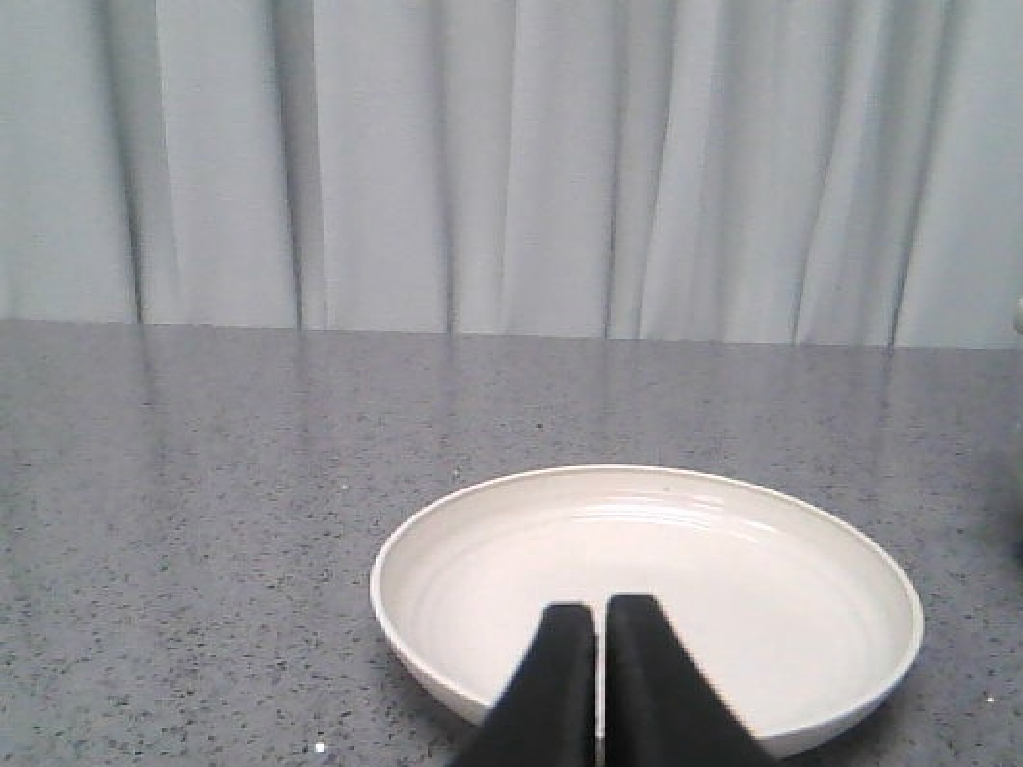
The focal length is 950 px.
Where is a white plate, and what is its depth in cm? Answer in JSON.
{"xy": [790, 608], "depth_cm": 37.0}
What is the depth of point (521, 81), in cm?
70.0
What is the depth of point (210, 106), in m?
0.702
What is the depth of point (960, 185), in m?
0.754
